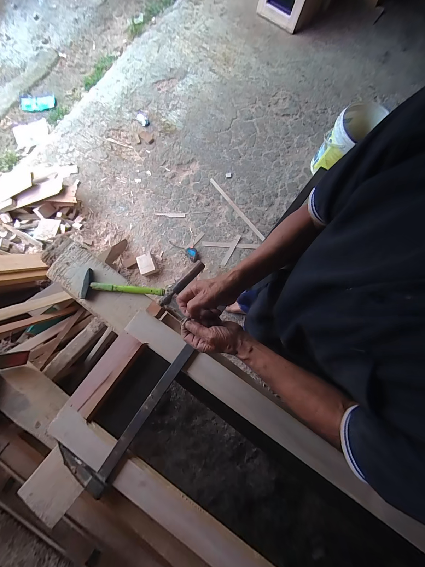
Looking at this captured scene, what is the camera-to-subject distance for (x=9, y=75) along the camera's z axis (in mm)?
1670

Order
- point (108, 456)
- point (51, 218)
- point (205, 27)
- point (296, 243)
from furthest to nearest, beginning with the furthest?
point (205, 27), point (51, 218), point (108, 456), point (296, 243)

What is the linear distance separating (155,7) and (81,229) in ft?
6.52

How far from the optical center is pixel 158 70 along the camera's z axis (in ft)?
5.19

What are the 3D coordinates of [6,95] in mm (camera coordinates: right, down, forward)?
(-1518, -1385, 1626)

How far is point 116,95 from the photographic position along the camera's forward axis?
155.3 centimetres

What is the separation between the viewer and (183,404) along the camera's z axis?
3.694 feet

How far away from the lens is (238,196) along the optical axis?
1473 mm

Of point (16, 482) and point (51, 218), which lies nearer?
point (16, 482)

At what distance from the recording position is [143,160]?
4.897 ft

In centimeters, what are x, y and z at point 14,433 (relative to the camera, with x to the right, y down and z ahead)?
(-58.3, 44.2, 64.9)

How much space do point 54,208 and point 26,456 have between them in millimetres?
1263

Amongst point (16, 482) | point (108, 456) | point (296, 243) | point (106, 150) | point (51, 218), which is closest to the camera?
point (296, 243)

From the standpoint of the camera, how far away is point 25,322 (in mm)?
862

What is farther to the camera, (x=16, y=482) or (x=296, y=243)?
(x=16, y=482)

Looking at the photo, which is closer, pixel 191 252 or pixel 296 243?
pixel 296 243

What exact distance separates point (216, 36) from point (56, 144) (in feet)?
4.77

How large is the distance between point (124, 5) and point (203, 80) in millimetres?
1002

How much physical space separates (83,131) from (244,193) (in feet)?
3.89

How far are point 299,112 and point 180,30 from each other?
108.4cm

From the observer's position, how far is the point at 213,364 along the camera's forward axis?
1.895 feet

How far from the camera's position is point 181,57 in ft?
5.33

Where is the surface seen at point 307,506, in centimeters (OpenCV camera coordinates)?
(42.4, 99.3, 98.5)
